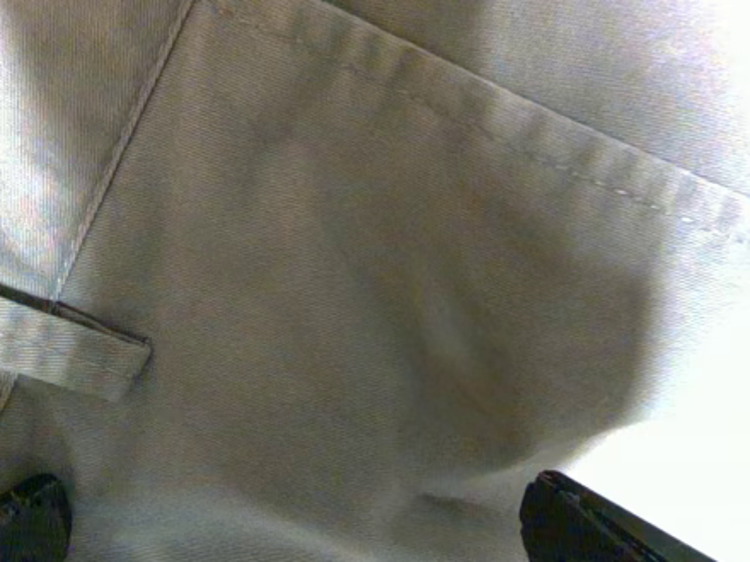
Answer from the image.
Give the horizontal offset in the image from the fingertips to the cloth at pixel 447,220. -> right by 28 millimetres
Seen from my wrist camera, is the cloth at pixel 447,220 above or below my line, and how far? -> up by 42 millimetres
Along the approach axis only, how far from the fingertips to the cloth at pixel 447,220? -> 27 millimetres
